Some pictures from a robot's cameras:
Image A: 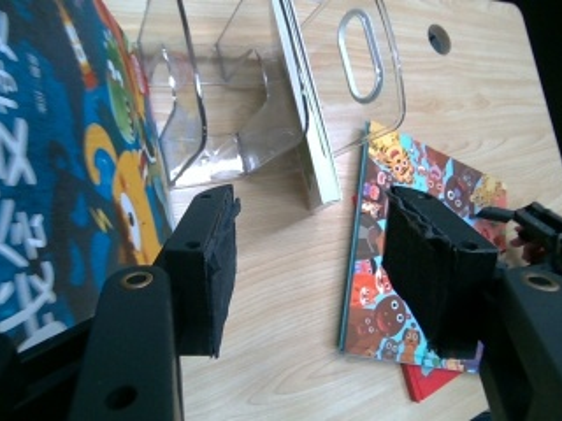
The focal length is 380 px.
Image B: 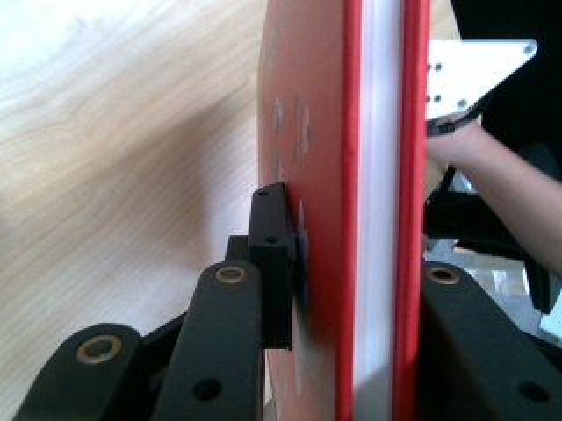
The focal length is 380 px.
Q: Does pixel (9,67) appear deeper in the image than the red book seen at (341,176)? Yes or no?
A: Yes.
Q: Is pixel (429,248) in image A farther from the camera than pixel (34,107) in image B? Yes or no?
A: No.
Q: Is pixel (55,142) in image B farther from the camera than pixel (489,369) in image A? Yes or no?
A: Yes.
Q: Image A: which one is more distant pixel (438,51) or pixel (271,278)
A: pixel (438,51)
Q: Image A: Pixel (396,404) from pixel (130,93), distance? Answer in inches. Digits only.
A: 16.3
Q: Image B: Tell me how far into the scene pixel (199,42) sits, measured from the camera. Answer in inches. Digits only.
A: 11.7
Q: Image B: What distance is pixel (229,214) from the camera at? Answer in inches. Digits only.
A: 12.8
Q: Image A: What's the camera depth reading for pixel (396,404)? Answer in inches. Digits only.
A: 16.8
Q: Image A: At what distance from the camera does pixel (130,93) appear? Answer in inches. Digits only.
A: 11.2
